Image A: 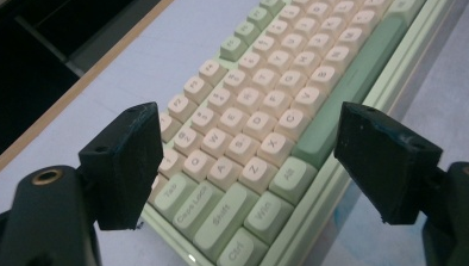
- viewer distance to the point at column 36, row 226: 5.2 cm
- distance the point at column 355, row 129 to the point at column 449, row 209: 4.5 cm
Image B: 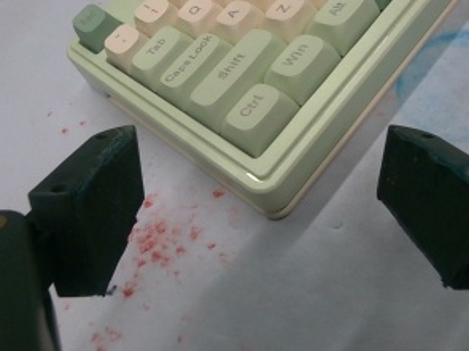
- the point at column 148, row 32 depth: 22.4 cm
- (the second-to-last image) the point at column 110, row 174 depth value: 7.0 cm
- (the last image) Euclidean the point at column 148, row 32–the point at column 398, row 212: 19.1 cm
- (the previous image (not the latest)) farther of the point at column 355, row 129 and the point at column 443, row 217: The point at column 355, row 129
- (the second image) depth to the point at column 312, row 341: 14.6 cm
